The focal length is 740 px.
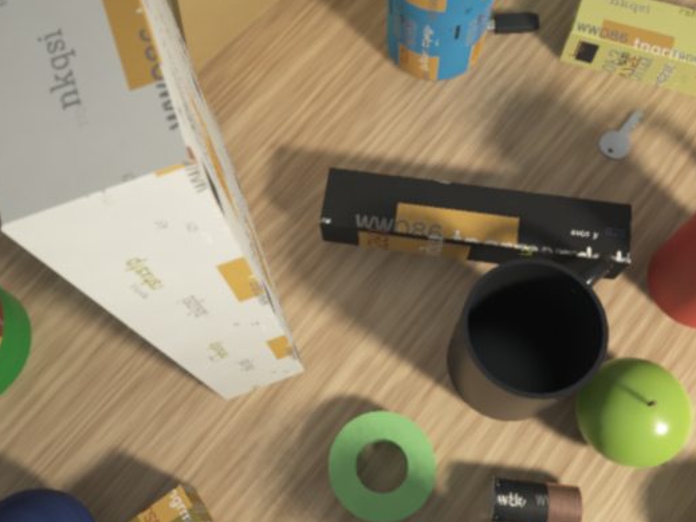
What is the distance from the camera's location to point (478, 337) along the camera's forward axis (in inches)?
19.20

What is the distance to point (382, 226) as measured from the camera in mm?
482

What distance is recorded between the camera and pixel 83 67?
0.21 metres

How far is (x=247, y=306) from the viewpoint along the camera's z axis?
1.064ft

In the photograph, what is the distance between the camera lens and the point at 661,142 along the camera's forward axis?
532 mm

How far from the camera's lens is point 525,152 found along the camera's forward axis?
53.4 centimetres
